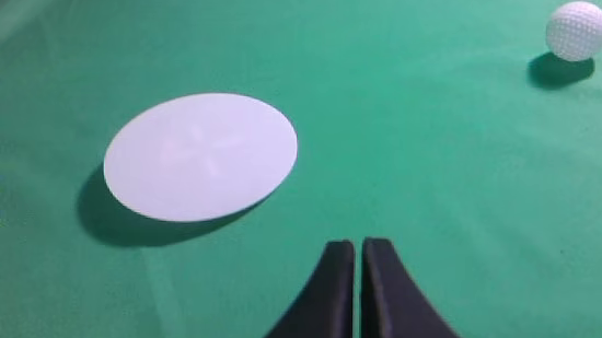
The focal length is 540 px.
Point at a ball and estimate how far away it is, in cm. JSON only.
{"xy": [577, 26], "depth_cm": 35.8}
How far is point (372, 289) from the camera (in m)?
0.09
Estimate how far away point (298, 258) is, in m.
0.28
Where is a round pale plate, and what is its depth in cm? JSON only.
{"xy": [198, 158], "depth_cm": 34.0}
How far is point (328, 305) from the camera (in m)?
0.09
